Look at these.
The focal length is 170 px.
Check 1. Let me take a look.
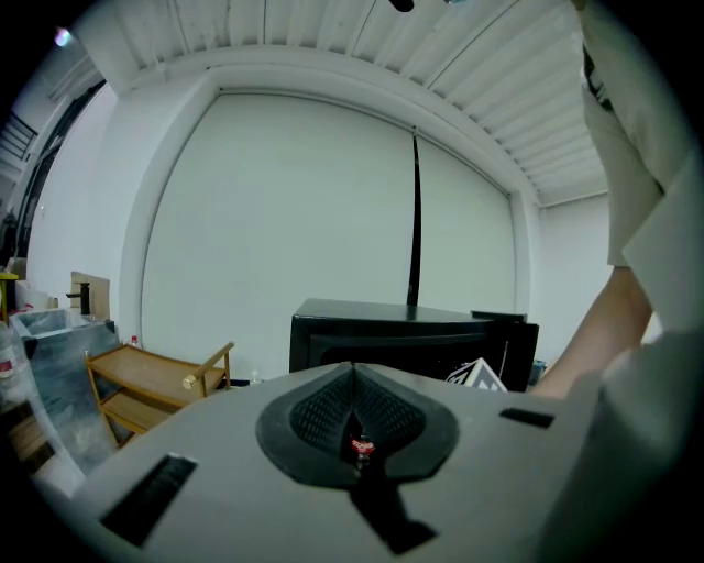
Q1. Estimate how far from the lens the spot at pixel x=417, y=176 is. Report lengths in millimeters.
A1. 1200

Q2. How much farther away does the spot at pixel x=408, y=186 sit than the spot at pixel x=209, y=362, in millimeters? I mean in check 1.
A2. 731

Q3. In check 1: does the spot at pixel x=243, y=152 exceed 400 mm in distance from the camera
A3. yes

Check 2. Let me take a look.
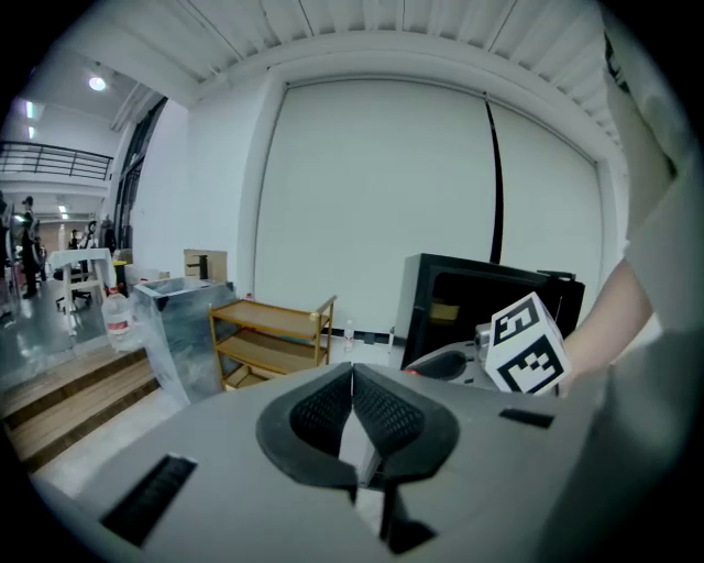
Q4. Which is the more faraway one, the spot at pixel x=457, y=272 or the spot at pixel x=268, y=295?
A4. spot at pixel x=268, y=295

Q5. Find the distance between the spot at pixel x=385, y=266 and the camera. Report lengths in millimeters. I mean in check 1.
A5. 1100

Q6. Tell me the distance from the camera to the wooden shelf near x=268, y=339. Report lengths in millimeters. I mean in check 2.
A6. 1049

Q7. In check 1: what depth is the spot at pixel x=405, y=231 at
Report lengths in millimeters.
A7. 1157

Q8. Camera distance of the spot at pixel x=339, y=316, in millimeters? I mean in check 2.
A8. 1187

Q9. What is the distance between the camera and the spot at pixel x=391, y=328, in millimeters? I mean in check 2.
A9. 1156

